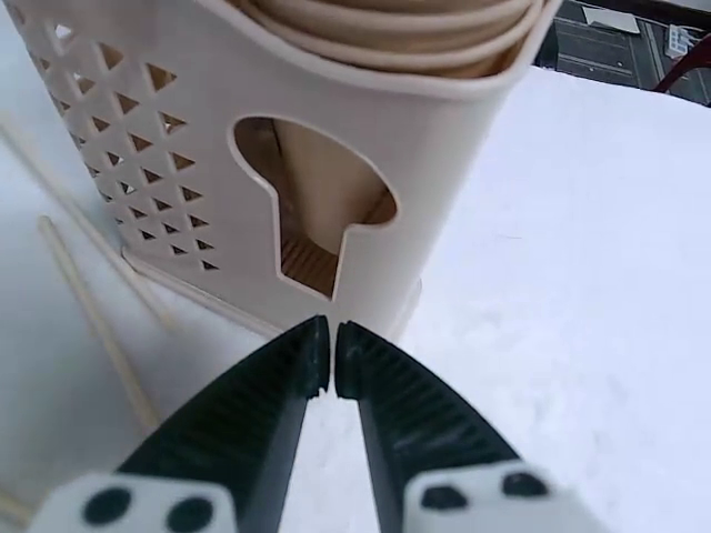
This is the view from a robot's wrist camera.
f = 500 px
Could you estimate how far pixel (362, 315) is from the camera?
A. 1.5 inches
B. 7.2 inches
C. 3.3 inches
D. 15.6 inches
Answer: B
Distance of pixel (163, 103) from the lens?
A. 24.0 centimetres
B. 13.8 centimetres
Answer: B
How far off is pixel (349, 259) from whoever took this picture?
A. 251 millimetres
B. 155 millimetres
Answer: B
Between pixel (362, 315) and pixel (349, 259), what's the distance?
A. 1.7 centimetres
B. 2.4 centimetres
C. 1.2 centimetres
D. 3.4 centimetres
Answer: D
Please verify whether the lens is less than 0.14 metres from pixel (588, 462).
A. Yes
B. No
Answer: B
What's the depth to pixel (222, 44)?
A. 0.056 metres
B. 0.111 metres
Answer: B
